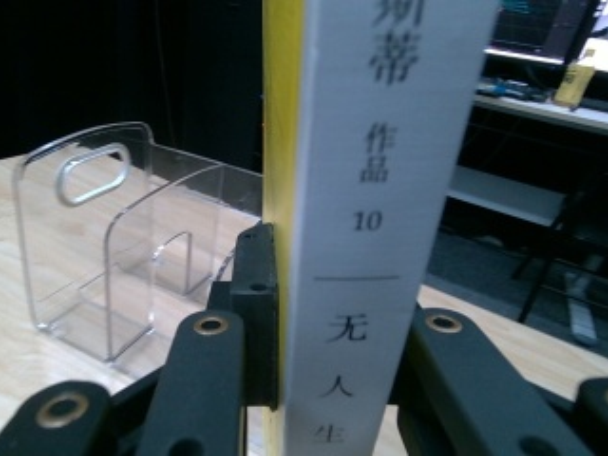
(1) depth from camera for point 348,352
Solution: Point 348,352 sits about 2.6 inches away.
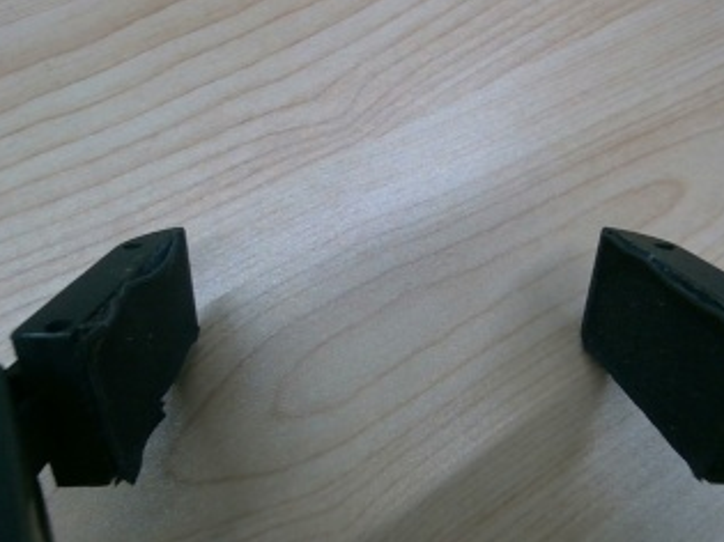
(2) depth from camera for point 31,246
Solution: Point 31,246 sits about 4.3 inches away.
